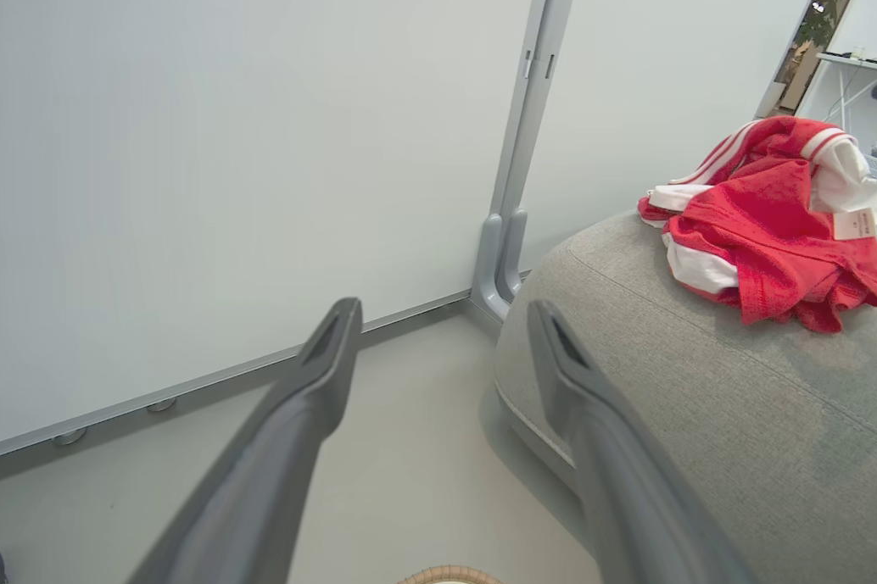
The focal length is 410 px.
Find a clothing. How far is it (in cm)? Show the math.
Position in the image: (772, 233)
Endpoints: (698, 294), (869, 176)
Apparent span = sqrt((869 - 698)^2 + (294 - 176)^2) = 208 px
Physical span: about 16.8 cm
Distance from the camera = focal length * physical span / apparent span = 410 * 16.8 / 208 = 33.1 cm
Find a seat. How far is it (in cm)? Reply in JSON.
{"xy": [737, 421], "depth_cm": 33.6}
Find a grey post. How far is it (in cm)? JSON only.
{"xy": [512, 218], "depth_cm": 78.9}
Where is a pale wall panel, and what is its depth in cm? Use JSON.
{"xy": [188, 168], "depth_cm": 42.8}
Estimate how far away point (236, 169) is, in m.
0.458
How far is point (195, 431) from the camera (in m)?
0.575
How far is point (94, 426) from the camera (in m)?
0.557
